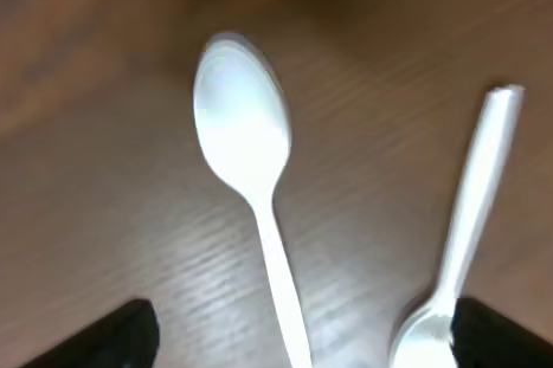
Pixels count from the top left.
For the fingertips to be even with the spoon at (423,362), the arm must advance 6.9 cm.
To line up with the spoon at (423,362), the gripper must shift right.
